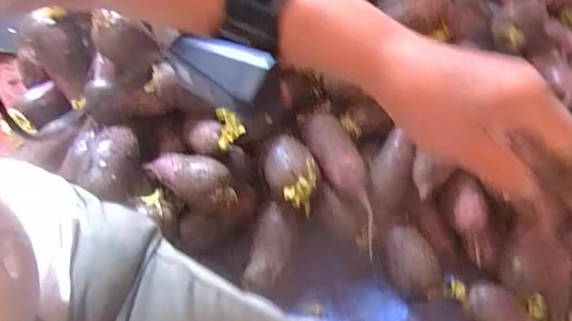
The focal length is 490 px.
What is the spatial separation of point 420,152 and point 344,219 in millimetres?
159

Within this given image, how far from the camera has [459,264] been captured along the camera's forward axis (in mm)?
755

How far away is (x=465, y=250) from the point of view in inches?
29.52

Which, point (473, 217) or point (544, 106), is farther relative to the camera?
point (473, 217)

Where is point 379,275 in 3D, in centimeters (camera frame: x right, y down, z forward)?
(15.0, 18.5, 77.7)

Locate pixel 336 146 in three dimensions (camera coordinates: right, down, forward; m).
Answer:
(0.079, -0.021, 0.755)

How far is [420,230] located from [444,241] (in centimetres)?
4.1

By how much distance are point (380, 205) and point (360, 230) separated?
51 mm

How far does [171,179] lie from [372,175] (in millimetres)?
312

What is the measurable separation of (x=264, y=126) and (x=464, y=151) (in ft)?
1.845

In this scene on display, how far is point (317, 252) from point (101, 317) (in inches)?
18.73

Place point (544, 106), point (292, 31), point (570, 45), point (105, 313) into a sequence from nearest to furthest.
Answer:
point (544, 106)
point (292, 31)
point (105, 313)
point (570, 45)

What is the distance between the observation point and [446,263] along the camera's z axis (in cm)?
76.3

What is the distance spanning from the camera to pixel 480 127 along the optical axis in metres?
0.253

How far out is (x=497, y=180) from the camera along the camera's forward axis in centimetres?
26.7

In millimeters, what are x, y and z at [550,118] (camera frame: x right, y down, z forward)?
(134, -21, 246)

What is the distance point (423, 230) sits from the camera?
2.490 feet

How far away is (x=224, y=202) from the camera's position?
0.726 m

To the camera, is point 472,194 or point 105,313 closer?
point 105,313

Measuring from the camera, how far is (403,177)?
75.3 cm

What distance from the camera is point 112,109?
2.658 ft

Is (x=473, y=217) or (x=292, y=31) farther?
(x=473, y=217)

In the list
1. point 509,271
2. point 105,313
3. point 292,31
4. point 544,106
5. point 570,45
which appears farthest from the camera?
point 570,45
